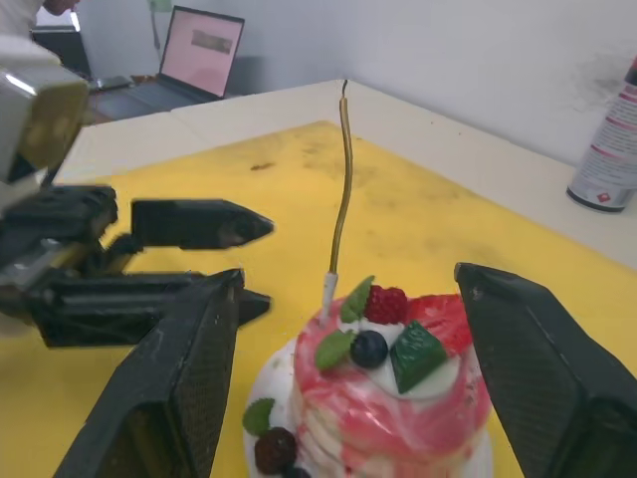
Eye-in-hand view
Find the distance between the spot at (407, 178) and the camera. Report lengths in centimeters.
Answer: 43.5
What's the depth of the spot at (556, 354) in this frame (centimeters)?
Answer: 6.3
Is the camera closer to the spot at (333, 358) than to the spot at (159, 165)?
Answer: yes
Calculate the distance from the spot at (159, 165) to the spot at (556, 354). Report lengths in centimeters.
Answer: 43.5
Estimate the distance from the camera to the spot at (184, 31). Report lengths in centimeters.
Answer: 113.6
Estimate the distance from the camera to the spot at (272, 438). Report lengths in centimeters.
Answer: 17.6
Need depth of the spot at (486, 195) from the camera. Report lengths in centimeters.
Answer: 44.9
